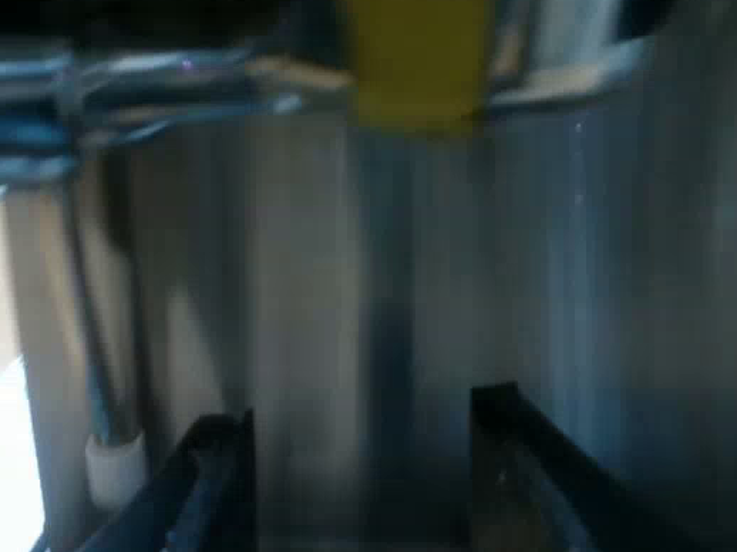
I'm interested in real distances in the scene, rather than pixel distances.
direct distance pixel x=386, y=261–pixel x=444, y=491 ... 0.061m
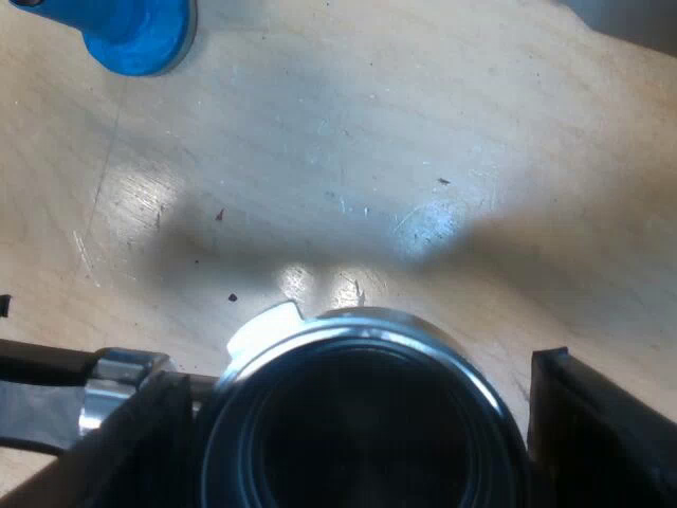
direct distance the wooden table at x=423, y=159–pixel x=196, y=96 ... 0.101m
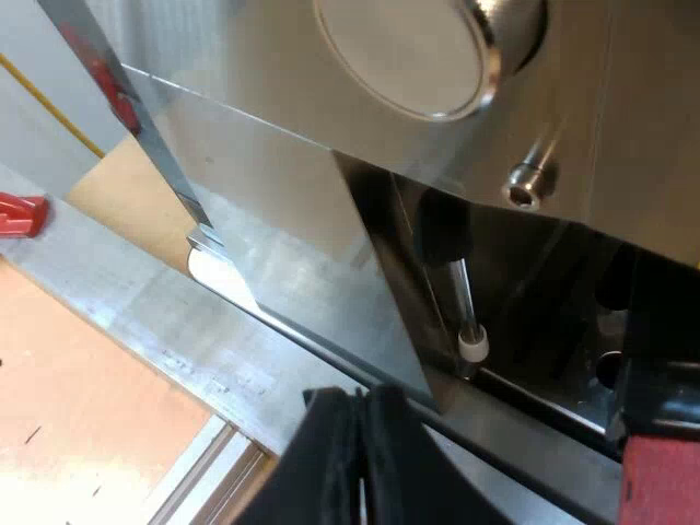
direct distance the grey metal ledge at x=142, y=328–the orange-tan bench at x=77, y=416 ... 0.089m
